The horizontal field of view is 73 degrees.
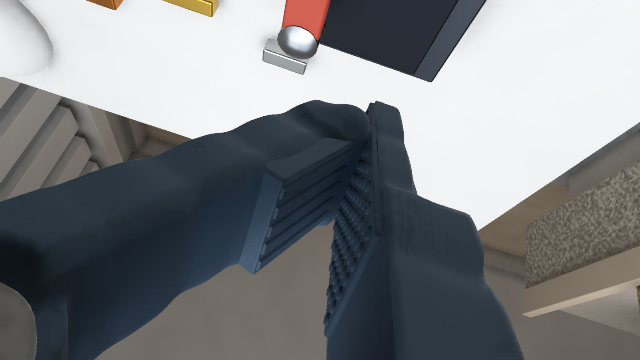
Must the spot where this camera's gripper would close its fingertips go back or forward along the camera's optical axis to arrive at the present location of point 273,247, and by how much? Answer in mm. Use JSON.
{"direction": "back", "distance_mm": 44}

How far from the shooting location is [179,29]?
40.4 cm

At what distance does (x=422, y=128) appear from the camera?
43.9 cm

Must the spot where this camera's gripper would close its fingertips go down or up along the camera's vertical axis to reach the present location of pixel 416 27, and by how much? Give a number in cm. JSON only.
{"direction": "up", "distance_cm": 8.2}

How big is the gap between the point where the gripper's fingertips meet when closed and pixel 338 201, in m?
0.028

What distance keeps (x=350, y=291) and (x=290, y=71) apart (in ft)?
1.161

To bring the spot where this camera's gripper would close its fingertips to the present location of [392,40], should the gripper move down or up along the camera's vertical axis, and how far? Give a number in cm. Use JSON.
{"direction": "up", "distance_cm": 7.8}

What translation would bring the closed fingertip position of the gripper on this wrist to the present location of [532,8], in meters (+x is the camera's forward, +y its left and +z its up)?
(0.159, -0.137, 0.106)

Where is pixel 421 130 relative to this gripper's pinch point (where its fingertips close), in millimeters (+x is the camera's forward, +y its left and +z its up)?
(298, -92, 37)

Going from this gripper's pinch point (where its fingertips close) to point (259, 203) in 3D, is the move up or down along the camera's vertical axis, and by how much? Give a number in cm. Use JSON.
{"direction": "down", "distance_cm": 1.8}

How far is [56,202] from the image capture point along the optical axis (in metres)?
0.061

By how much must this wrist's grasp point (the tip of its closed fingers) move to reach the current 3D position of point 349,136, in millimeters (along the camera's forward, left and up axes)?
(-34, 3, -2)

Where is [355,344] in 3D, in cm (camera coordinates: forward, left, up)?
(7.3, -0.6, -2.8)

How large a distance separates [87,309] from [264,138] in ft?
0.157

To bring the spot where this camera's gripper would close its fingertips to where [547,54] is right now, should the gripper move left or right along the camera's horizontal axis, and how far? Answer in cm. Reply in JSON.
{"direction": "right", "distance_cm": 16.2}

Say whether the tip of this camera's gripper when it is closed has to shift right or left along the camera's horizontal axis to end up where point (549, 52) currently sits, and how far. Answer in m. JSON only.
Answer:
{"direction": "right", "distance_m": 0.163}

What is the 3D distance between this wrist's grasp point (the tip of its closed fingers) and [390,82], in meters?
0.268

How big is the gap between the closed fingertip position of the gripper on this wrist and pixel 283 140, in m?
0.051

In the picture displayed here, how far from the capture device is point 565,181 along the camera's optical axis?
114.3 cm

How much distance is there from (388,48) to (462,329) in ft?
0.831
